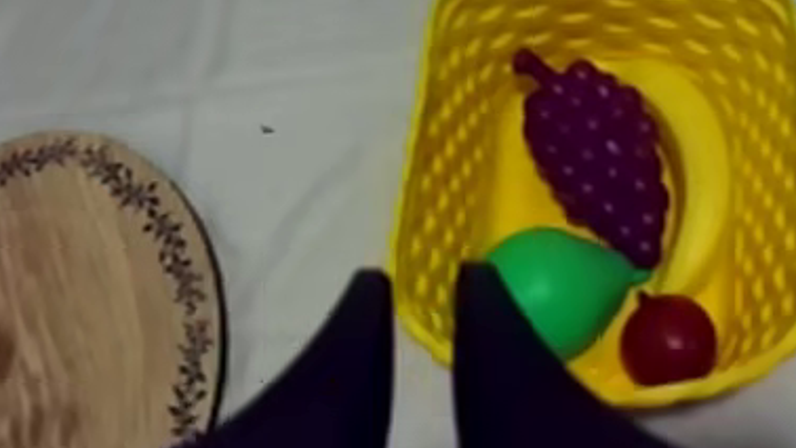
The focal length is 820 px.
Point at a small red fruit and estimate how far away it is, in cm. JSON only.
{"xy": [670, 335], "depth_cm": 35.2}
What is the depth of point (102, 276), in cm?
46.0
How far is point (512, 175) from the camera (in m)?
0.448
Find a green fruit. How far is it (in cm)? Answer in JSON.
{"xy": [567, 276], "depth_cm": 36.3}
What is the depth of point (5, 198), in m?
0.498
